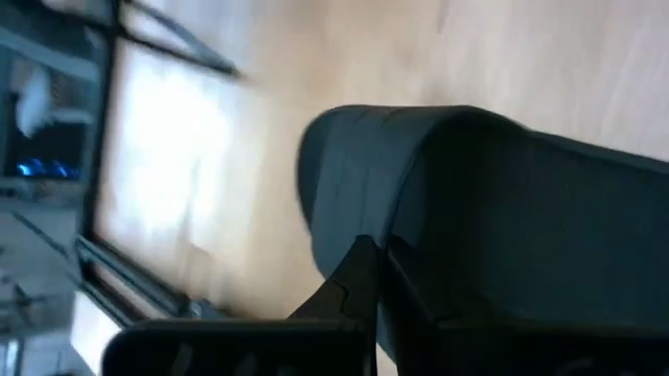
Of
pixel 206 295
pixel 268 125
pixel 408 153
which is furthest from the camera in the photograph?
pixel 206 295

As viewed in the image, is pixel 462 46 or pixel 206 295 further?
pixel 206 295

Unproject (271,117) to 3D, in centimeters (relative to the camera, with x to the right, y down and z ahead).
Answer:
(-5.8, -6.5, 29.6)

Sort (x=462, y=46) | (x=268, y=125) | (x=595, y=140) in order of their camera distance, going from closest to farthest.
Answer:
1. (x=595, y=140)
2. (x=462, y=46)
3. (x=268, y=125)

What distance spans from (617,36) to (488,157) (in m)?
0.08

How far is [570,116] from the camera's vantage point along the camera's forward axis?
175 mm

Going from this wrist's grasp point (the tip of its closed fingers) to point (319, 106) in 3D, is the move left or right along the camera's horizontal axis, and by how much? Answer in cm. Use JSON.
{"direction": "left", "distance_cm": 2.4}

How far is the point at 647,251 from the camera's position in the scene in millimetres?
154

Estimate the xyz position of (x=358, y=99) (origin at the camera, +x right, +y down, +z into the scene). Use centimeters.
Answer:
(1.5, -6.7, 24.7)

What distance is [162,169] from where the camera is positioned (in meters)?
0.39

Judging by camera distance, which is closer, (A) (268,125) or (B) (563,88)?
(B) (563,88)

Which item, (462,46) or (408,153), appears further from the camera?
(462,46)

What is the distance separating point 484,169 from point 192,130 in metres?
0.30

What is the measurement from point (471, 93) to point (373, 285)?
17.1cm

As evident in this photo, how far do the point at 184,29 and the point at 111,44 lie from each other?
6.82 inches

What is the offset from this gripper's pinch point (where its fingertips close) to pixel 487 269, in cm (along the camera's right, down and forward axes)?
(7.1, 2.3, 7.1)

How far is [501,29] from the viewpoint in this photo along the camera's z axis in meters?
0.19

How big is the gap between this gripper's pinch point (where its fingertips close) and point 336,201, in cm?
4.0

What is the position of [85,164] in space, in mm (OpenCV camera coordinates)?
(-367, -40, 489)

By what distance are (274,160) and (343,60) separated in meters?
0.10

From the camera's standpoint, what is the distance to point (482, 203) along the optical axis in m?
0.18

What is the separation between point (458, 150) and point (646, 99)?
0.286ft

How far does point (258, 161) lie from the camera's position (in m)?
0.30

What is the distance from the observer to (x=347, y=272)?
0.08 meters

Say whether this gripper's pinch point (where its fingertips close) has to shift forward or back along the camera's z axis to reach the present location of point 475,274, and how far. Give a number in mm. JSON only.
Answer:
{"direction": "forward", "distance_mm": 71}

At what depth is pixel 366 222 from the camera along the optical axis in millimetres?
117

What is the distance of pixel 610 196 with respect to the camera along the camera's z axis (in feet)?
0.53
